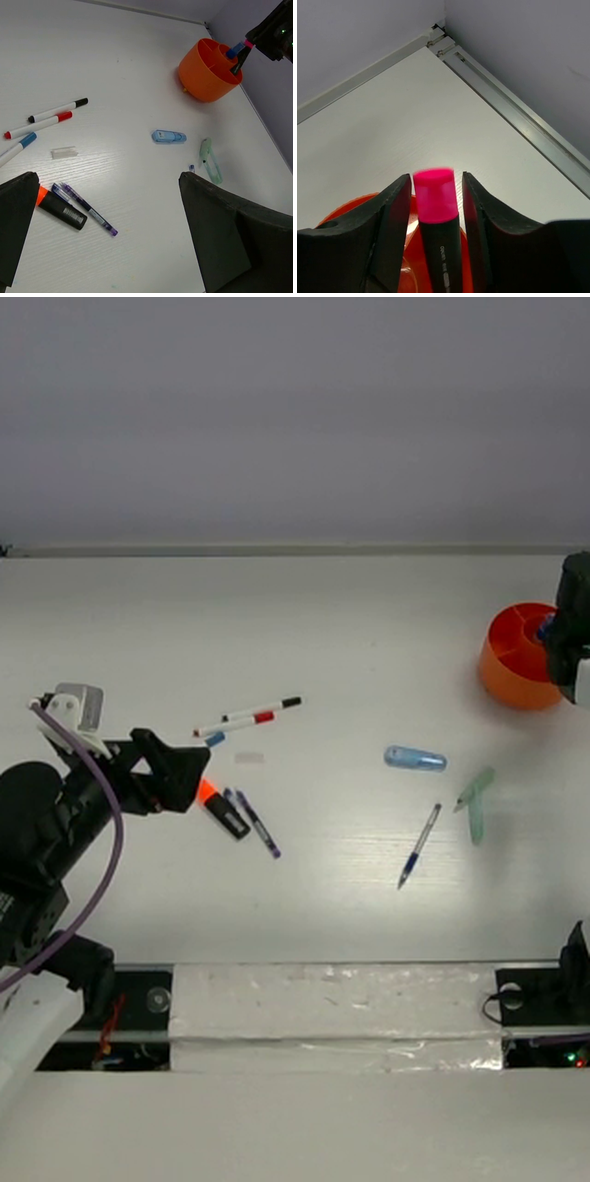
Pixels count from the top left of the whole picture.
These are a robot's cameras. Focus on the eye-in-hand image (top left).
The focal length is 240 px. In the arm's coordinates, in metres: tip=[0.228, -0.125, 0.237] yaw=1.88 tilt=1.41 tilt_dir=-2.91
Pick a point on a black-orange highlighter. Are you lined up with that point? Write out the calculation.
Black-orange highlighter: pixel (61, 209)
Spot straight below the gripper: (43, 234)
Offset right in the picture ≈ 0.018 m
Offset up in the picture ≈ 0.035 m
Picture right, in the arm's axes = (cos(yaw), sin(yaw)) = (cos(1.88), sin(1.88)) = (-0.304, 0.953)
Picture up, in the arm's axes = (-sin(yaw), cos(yaw)) = (-0.953, -0.304)
Move = offset right × picture right + offset up × picture up = 0.018 × (-0.304, 0.953) + 0.035 × (-0.953, -0.304) = (-0.039, 0.007) m
Goal = tip + move = (0.228, -0.125) + (-0.039, 0.007) = (0.189, -0.118) m
Length of the move = √((-0.039)² + 0.007²) = 0.040 m
Lined up (within 0.02 m)? 0.040 ≥ 0.02, so no
